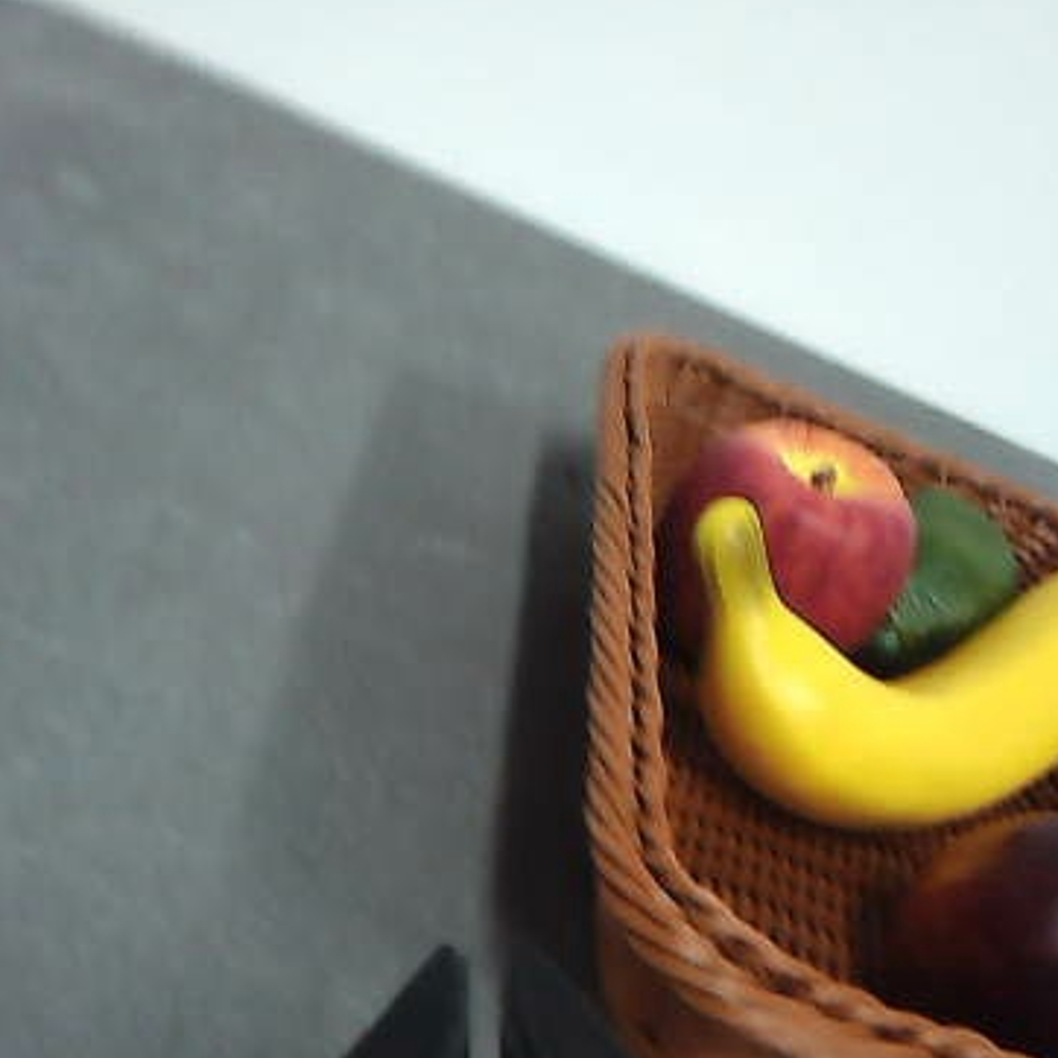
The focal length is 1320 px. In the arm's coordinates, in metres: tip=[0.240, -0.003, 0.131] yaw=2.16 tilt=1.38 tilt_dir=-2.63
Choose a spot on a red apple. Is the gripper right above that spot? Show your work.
Red apple: pixel (831, 504)
Spot straight below the gripper: below the picture
Gap right in the picture: about 0.107 m
Gap up in the picture: about 0.233 m
Picture right, in the arm's axes = (cos(yaw), sin(yaw)) = (cos(2.16), sin(2.16)) = (-0.556, 0.831)
Picture up, in the arm's axes = (-sin(yaw), cos(yaw)) = (-0.831, -0.556)
Move = gap right * picture right + gap up * picture up = 0.107 * (-0.556, 0.831) + 0.233 * (-0.831, -0.556) = (-0.253, -0.041) m
Goal = tip + move = (0.240, -0.003) + (-0.253, -0.041) = (-0.013, -0.044) m
Length of the move = sqrt((-0.253)^2 + (-0.041)^2) = 0.256 m
Lined up (within 0.02 m)? 0.256 >= 0.02, so no
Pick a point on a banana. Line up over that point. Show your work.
Banana: pixel (851, 749)
Spot straight below the gripper: below the picture
Gap right in the picture: about 0.116 m
Gap up in the picture: about 0.169 m
Picture right, in the arm's axes = (cos(yaw), sin(yaw)) = (cos(2.16), sin(2.16)) = (-0.556, 0.831)
Picture up, in the arm's axes = (-sin(yaw), cos(yaw)) = (-0.831, -0.556)
Move = gap right * picture right + gap up * picture up = 0.116 * (-0.556, 0.831) + 0.169 * (-0.831, -0.556) = (-0.205, 0.002) m
Goal = tip + move = (0.240, -0.003) + (-0.205, 0.002) = (0.035, -0.001) m
Length of the move = sqrt((-0.205)^2 + 0.002^2) = 0.205 m
Already lined up (within 0.02 m)? 0.205 >= 0.02, so no
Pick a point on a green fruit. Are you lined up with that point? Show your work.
Green fruit: pixel (963, 583)
Spot straight below the gripper: below the picture
Gap right in the picture: about 0.170 m
Gap up in the picture: about 0.262 m
Picture right, in the arm's axes = (cos(yaw), sin(yaw)) = (cos(2.16), sin(2.16)) = (-0.556, 0.831)
Picture up, in the arm's axes = (-sin(yaw), cos(yaw)) = (-0.831, -0.556)
Move = gap right * picture right + gap up * picture up = 0.170 * (-0.556, 0.831) + 0.262 * (-0.831, -0.556) = (-0.312, -0.004) m
Goal = tip + move = (0.240, -0.003) + (-0.312, -0.004) = (-0.072, -0.007) m
Length of the move = sqrt((-0.312)^2 + (-0.004)^2) = 0.312 m
Lined up (within 0.02 m)? 0.312 >= 0.02, so no
